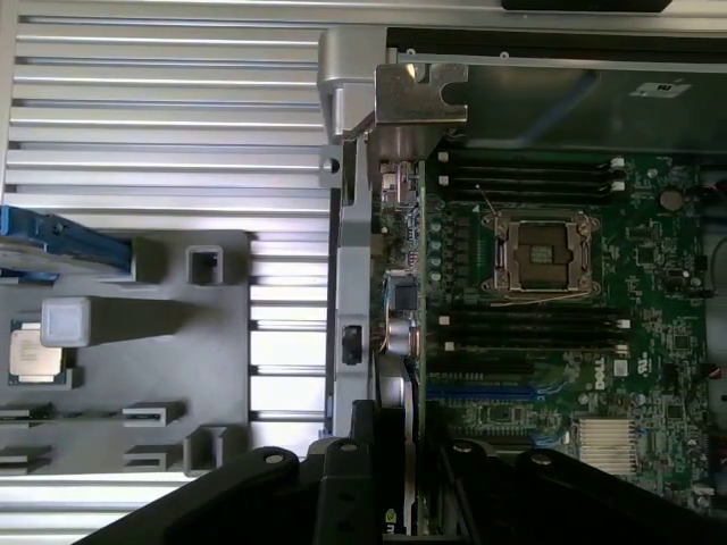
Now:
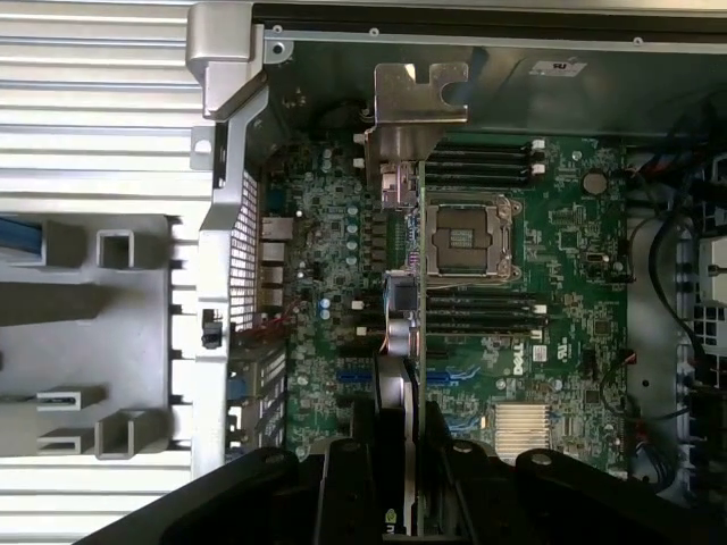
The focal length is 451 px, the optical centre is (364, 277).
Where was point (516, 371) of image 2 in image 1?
[598, 386]
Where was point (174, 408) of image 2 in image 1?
[253, 424]
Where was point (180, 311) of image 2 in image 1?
[257, 327]
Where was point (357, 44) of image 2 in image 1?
[485, 67]
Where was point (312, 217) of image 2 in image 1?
[395, 233]
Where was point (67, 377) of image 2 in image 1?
[147, 393]
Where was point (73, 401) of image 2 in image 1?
[158, 417]
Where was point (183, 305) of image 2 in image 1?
[260, 321]
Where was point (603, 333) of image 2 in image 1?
[683, 347]
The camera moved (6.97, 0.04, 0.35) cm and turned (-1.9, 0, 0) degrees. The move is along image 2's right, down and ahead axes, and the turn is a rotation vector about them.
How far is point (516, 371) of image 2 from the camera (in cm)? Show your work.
In image 1: (598, 386)
Lens distortion: small
With the camera's turn undone = (598, 386) rotated by (1.9, 0, 0) degrees = (596, 370)
Parallax in x = 596 − 516 = 80 px
Pixels from centre = 596 − 364 = 232 px
Depth = (focal length × move right − pixels from centre × move ahead) ÷ parallax = (451 × 6.97 − 232 × 0.35) ÷ 80 = (3143.47 − 81.2) ÷ 80 = 3062.27 ÷ 80 = 38.3 cm
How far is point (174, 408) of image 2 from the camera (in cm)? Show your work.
In image 1: (253, 424)
Lens distortion: small
With the camera's turn undone = (253, 424) rotated by (1.9, 0, 0) degrees = (254, 408)
Parallax in x = 254 − 174 = 80 px
Pixels from centre = 254 − 364 = -110 px
Depth = (focal length × move right − pixels from centre × move ahead) ÷ parallax = (451 × 6.97 − (-110) × 0.35) ÷ 80 = (3143.47 − (-38.5)) ÷ 80 = 3181.97 ÷ 80 = 39.8 cm
